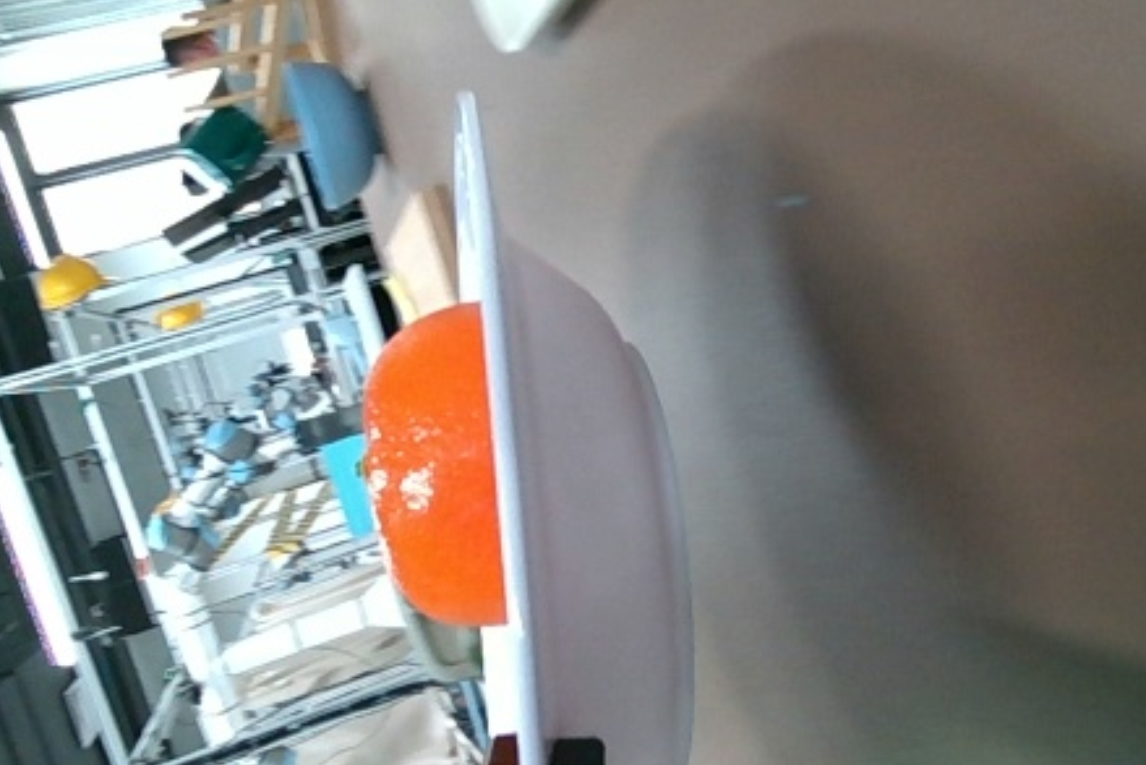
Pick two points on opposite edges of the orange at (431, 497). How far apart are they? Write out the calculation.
True size ≈ 6.6 cm
Edges: (416, 320), (443, 622)
Size in pixels = √((443 - 416)² + (622 - 320)²) = 303 px
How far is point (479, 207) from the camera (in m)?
0.189
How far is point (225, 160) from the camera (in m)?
1.019
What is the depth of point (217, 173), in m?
1.026
